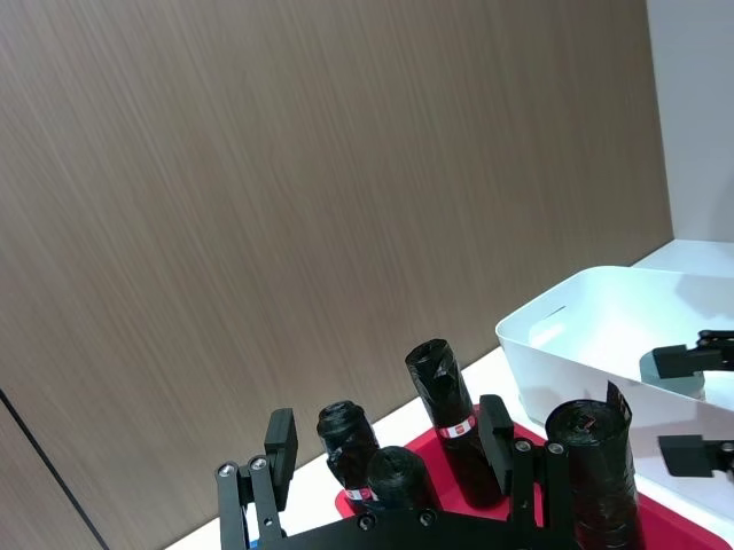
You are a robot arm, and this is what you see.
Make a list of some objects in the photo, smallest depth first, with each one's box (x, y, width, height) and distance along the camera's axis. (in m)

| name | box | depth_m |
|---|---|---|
| black wrapped bottle | [546, 384, 99, 166] | 0.258 |
| black wrapped bottle | [367, 447, 73, 63] | 0.273 |
| red tray | [335, 424, 396, 126] | 0.300 |
| black wrapped bottle | [317, 401, 63, 112] | 0.357 |
| black wrapped bottle | [405, 339, 97, 170] | 0.392 |
| white plastic bin | [497, 267, 237, 251] | 0.581 |

